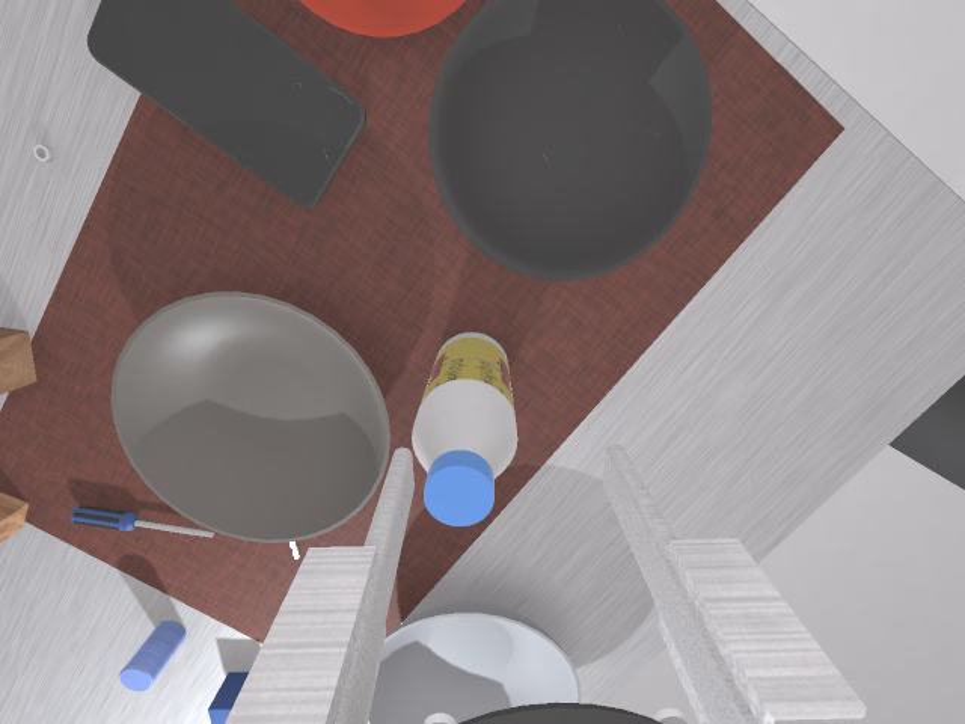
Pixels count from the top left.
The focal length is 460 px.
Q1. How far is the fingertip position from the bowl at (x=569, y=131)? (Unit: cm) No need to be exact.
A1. 23 centimeters.

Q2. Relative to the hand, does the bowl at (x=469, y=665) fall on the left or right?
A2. Left.

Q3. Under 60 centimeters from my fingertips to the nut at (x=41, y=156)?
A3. Yes.

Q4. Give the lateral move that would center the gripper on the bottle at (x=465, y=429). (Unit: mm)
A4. Left: 18 millimeters.

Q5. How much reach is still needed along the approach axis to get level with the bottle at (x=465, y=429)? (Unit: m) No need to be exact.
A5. 0.04 meters.

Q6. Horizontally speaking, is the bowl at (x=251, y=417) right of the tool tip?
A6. No.

